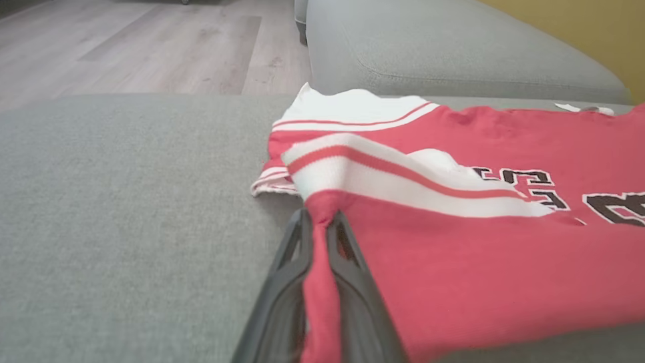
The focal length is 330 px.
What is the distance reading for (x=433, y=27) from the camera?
68.2 cm

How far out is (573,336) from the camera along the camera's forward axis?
15.1 cm

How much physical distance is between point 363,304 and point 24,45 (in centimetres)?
205.6

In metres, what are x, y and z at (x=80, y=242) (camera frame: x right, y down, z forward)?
(-0.134, 0.034, 0.175)

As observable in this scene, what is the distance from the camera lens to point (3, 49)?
1.39 m

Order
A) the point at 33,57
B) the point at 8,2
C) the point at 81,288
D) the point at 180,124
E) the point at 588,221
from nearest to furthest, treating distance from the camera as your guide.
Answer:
the point at 81,288, the point at 588,221, the point at 180,124, the point at 33,57, the point at 8,2

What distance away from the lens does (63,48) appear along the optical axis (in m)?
1.44

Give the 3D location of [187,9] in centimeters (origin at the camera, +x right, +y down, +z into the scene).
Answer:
(-88.4, -113.0, 213.0)

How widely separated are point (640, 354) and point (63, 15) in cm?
262.0

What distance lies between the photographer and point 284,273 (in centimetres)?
7.7

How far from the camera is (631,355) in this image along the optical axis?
145mm

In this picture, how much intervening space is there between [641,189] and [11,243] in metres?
0.41

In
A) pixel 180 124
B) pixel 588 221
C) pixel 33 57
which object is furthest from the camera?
pixel 33 57

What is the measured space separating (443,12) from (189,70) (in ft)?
3.26

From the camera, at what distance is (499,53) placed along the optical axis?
602 mm

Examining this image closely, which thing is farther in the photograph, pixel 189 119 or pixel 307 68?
pixel 307 68

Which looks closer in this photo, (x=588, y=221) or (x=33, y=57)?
(x=588, y=221)

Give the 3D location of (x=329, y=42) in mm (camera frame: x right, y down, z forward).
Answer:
(16, -334, 792)

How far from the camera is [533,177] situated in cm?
23.9

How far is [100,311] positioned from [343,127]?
0.680ft

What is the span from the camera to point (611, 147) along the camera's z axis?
27.8cm

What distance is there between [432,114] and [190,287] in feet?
0.80

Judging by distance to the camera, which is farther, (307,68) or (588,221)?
(307,68)
